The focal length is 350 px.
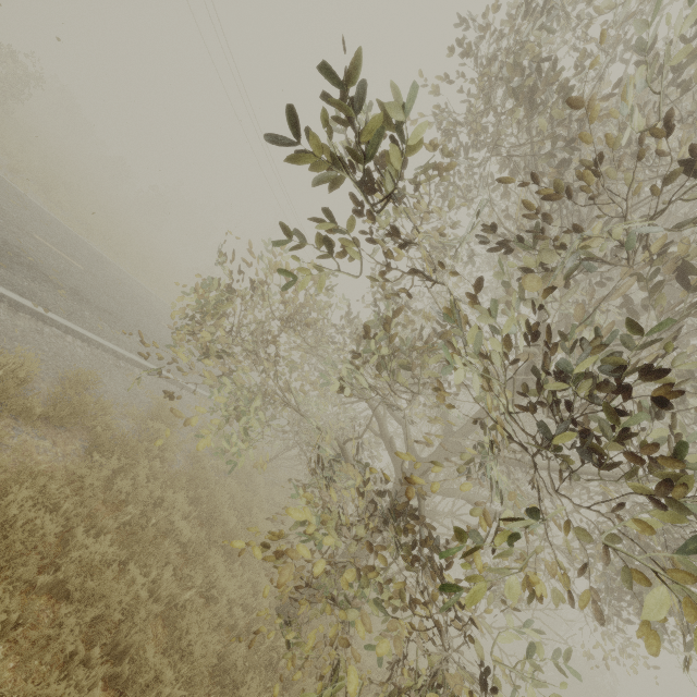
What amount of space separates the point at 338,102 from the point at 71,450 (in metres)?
6.58

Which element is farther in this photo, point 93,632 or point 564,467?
point 93,632

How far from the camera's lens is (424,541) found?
3.44 metres

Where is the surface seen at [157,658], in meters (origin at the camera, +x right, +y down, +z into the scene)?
(-2.08, 3.37, 3.79)

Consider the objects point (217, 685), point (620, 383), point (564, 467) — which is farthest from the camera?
point (217, 685)

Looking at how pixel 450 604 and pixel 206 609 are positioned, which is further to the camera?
pixel 206 609

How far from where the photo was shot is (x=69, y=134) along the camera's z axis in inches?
1229

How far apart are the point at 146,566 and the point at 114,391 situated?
4250 mm

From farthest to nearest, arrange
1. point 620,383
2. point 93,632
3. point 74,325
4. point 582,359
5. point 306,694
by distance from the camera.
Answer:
point 74,325 > point 93,632 > point 306,694 > point 620,383 > point 582,359

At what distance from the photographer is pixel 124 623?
432cm

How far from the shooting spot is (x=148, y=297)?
15039mm

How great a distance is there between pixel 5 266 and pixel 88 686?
779cm

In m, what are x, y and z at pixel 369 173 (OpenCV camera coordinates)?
(0.15, -1.26, 2.51)

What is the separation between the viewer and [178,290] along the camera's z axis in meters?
22.7

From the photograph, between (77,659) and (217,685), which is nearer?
(77,659)

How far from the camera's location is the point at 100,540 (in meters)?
4.71

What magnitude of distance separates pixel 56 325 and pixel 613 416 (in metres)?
9.69

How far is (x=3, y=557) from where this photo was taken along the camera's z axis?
11.9ft

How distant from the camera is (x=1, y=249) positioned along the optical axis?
7539mm

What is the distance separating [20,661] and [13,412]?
3.22 meters

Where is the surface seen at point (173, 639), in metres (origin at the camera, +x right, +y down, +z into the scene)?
(-2.29, 3.81, 4.56)

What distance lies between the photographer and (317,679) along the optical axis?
3541 millimetres

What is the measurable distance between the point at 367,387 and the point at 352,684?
286 centimetres
